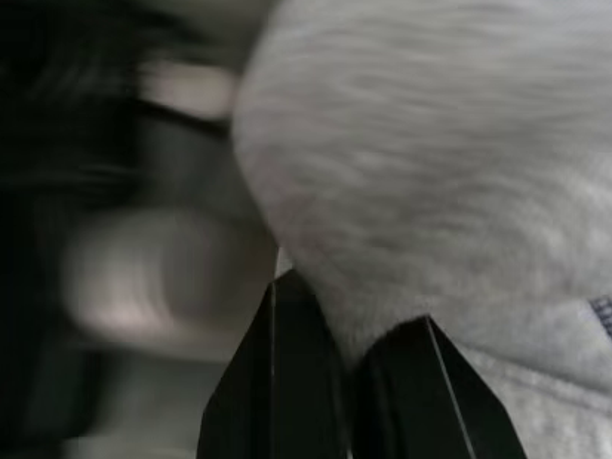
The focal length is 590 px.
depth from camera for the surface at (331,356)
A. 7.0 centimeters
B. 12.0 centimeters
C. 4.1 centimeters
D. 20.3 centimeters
A. 7.0 centimeters

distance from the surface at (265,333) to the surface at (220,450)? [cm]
1.5 centimeters

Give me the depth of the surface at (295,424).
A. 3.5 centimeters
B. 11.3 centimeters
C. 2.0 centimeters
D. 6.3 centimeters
D. 6.3 centimeters

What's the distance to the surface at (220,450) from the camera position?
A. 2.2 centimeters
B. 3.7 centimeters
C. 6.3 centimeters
C. 6.3 centimeters

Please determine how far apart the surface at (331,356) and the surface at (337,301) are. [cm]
0.8 centimeters

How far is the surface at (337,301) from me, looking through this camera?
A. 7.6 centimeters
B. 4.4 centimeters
A. 7.6 centimeters

